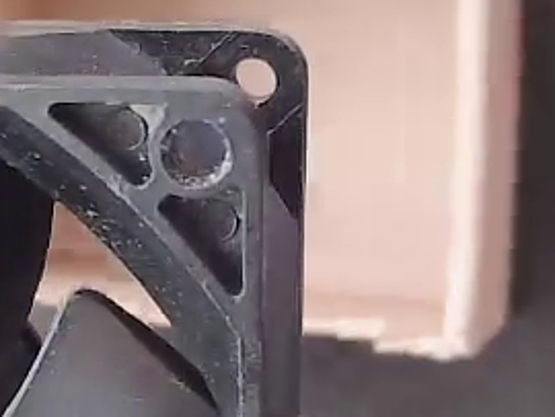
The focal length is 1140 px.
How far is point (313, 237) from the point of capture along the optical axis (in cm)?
37.8

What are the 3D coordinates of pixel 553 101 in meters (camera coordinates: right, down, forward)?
(0.089, -0.035, 0.355)

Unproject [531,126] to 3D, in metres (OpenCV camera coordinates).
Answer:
(0.082, -0.027, 0.357)

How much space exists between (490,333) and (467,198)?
67 millimetres

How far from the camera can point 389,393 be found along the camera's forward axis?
37.0 cm

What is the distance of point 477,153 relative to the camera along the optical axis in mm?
274

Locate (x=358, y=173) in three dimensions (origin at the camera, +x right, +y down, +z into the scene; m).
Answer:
(0.027, -0.012, 0.373)

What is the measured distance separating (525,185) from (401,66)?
5.6cm

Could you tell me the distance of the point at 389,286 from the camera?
1.211 feet

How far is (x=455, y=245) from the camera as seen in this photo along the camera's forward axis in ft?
0.906

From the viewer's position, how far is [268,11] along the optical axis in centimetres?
38.3

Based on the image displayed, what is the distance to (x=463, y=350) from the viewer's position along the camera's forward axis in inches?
10.93

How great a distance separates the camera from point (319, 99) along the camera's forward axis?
14.87 inches

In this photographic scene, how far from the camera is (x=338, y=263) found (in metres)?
0.375

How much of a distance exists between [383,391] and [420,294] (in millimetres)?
35
